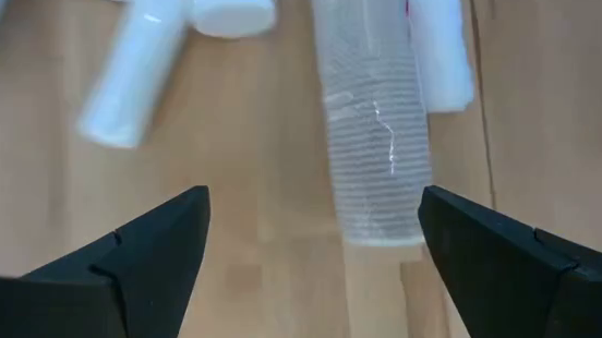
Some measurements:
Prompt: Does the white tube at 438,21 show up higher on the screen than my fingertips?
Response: yep

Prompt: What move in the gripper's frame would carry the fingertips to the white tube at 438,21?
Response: right: 6.5 centimeters; up: 5.2 centimeters; forward: 9.5 centimeters

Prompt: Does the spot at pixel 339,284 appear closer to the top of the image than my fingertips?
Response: nope

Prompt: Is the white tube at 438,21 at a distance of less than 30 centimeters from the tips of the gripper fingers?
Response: yep

